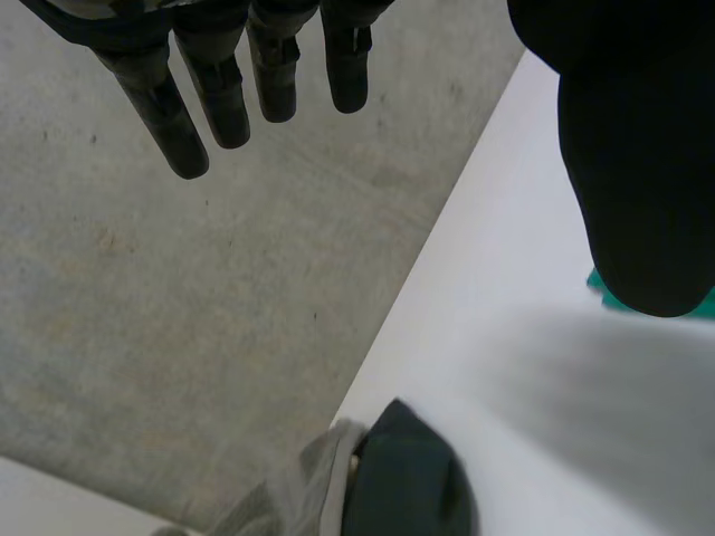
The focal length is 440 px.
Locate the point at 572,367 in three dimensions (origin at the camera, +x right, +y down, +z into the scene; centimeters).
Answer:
(13.2, 5.9, 26.9)

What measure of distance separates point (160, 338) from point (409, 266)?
1.265 feet

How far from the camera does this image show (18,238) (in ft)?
1.923

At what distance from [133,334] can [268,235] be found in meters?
0.237

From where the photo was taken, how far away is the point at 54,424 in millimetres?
603

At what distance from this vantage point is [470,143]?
70.8 cm

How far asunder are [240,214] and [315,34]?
0.966 ft

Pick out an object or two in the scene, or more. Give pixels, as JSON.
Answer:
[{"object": "green cloth", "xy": [599, 287]}]

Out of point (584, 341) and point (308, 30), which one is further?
point (308, 30)

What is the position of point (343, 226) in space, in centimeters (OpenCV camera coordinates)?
(-2.3, -7.0, 67.3)

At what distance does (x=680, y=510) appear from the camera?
17.8 cm

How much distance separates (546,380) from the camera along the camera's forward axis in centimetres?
28.4

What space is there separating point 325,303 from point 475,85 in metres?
0.426

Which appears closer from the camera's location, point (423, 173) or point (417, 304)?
point (417, 304)

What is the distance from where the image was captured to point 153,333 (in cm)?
62.4

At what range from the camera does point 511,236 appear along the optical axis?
1.401 ft

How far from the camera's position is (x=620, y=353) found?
24.3cm

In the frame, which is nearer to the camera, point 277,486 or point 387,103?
point 277,486
